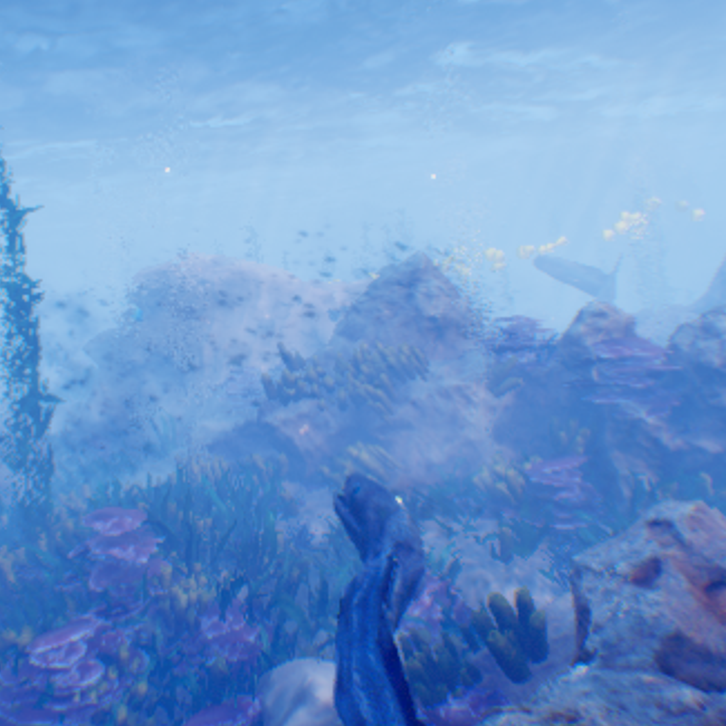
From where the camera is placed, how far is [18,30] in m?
18.7

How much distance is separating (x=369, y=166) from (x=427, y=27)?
97.0ft

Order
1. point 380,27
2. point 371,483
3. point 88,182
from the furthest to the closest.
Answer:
point 88,182 > point 380,27 > point 371,483

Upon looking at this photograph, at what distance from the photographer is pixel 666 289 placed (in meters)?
40.3

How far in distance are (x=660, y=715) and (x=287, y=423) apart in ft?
30.3

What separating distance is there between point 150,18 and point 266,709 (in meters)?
18.8

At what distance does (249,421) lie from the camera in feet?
46.9

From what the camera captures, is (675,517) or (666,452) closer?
(675,517)

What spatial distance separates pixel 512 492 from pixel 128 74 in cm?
2100

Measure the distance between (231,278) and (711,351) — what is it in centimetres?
1458

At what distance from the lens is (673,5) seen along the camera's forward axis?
26.0m

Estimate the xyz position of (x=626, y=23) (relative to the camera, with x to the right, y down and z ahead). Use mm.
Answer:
(9538, -12730, 27262)

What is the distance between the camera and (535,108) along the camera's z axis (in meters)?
40.4

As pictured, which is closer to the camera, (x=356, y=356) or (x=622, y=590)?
(x=622, y=590)

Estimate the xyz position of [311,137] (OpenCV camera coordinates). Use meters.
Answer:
(-3.09, -13.10, 40.00)

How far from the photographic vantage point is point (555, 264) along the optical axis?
88.0 ft

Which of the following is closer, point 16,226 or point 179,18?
point 16,226

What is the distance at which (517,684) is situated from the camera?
7.34 meters

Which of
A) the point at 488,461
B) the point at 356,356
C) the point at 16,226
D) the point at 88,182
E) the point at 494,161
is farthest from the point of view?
the point at 494,161

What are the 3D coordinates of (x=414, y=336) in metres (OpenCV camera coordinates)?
(0.88, -0.60, 14.22)

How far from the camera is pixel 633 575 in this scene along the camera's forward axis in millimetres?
6095

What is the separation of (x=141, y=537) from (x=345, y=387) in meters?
4.71

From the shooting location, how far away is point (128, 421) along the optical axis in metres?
21.5
